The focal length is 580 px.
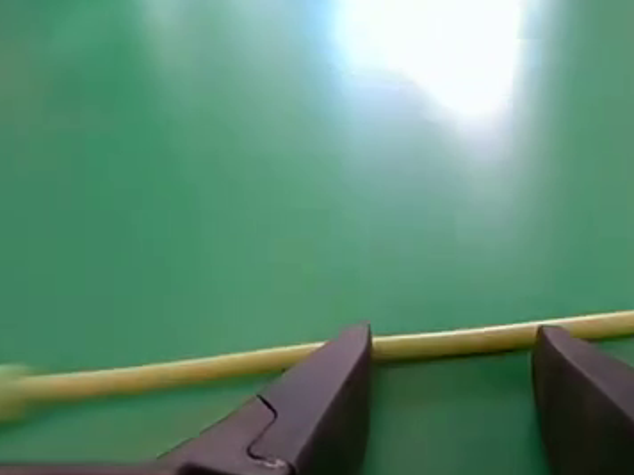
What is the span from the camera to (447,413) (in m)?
0.103

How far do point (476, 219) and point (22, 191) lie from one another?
0.116 meters

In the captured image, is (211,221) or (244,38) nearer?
(211,221)

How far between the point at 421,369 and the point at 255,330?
3.5cm

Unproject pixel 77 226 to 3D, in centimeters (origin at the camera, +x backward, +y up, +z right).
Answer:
(-14.8, 0.2, -5.7)

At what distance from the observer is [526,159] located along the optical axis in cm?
14.5

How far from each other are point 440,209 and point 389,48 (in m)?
0.073

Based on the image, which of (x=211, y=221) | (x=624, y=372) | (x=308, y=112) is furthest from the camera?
(x=308, y=112)

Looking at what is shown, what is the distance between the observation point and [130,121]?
174 mm

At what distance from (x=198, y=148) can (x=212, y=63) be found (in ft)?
0.137

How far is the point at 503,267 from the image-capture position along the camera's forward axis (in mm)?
123

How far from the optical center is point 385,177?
0.482 feet

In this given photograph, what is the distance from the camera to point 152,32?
0.207 meters

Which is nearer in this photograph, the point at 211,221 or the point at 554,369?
the point at 554,369

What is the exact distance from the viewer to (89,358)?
0.123 m

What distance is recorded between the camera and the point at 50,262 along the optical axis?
0.142 meters

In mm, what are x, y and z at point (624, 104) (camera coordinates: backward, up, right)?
(-155, 39, 88)

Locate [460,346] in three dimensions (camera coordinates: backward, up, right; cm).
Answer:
(-11.2, -2.2, 2.9)

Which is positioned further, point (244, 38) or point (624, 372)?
point (244, 38)

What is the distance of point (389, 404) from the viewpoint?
0.349 ft

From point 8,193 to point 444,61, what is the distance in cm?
12.7

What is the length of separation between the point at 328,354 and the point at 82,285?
71 millimetres

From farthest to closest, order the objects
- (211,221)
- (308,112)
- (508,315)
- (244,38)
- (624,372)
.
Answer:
(244,38) → (308,112) → (211,221) → (508,315) → (624,372)
